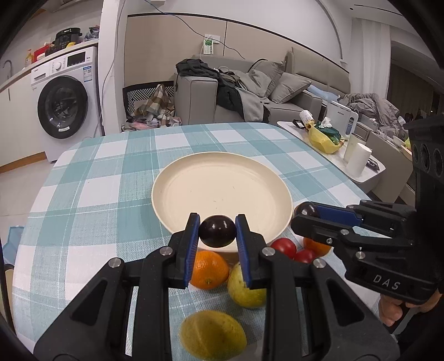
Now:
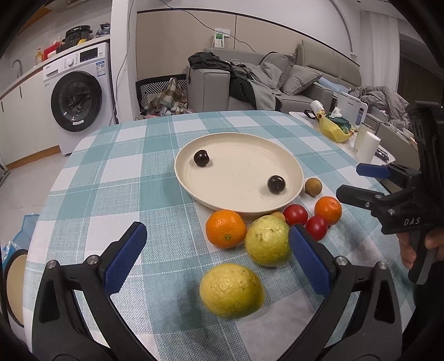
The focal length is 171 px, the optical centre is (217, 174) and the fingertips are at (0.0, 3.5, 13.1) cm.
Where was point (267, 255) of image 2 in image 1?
[251, 301]
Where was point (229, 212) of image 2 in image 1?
[210, 254]
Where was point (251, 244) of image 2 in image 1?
[234, 290]
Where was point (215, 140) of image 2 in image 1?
[198, 161]
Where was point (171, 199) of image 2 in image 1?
[149, 230]
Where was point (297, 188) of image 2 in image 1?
[285, 217]
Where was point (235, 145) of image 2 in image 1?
[219, 166]
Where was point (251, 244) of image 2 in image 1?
[234, 289]
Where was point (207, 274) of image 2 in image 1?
[186, 322]
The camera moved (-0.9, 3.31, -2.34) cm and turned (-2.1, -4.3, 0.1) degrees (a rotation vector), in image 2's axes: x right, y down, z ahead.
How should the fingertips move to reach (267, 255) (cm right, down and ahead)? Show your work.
Same point in image 1: (251, 301)
Lens distortion: too large to triangulate
Depth by eye ≈ 14.8 cm
Right of the camera ≈ 4.9 cm
Down from the camera ≈ 7.8 cm
From the fingertips = (right, down, depth) - fingertips = (4.9, 7.8, 14.8) - (0.0, 3.5, 13.1) = (4.9, 4.3, 1.7) cm
Between the fingers? no
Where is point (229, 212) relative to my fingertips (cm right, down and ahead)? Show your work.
Same point in image 1: (210, 254)
Lens distortion: too large to triangulate
Depth by eye ≈ 18.5 cm
Right of the camera = (x - centre x) · depth / focal length = (229 - 217) · 18.5 / 171 = 1.3 cm
Down from the camera = (y - centre y) · depth / focal length = (212 - 174) · 18.5 / 171 = 4.1 cm
From the fingertips = (right, down, depth) - fingertips = (1.3, 4.1, 18.5) - (0.0, 3.5, 13.1) = (1.3, 0.6, 5.4) cm
Between the fingers? no
